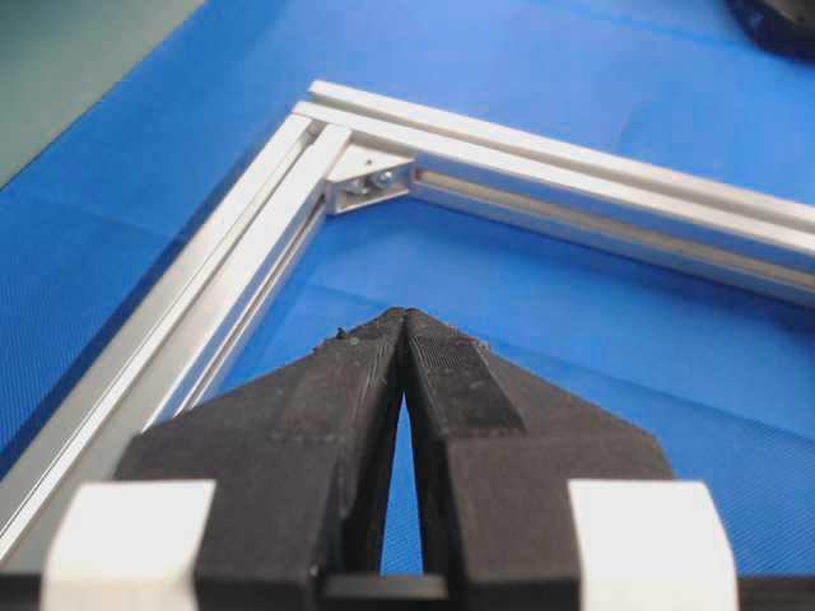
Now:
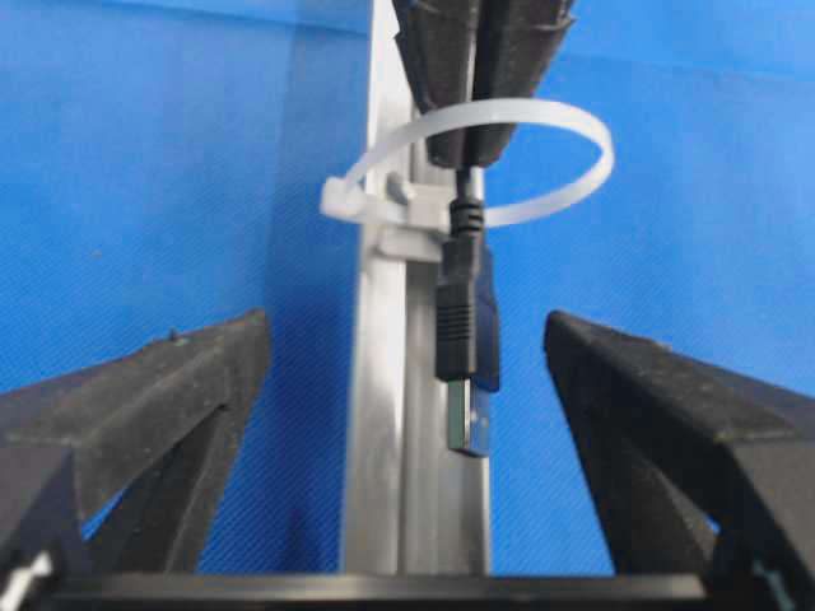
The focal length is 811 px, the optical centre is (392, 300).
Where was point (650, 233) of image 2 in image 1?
out of view
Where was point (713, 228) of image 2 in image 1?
out of view
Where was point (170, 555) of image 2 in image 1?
on the gripper
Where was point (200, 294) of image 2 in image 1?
out of view
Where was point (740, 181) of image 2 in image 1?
out of view
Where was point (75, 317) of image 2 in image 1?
out of view
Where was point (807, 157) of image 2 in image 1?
out of view
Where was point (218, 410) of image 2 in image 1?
on the gripper
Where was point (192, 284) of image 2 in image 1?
out of view
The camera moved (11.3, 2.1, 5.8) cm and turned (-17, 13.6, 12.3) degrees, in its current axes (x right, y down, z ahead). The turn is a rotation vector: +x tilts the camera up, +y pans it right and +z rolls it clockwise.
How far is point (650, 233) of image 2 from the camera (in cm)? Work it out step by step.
Match in image 1: out of view, so can't triangulate
Depth ≈ 23.1 cm
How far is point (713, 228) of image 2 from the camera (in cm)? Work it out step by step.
Match in image 1: out of view, so can't triangulate
Depth ≈ 23.5 cm
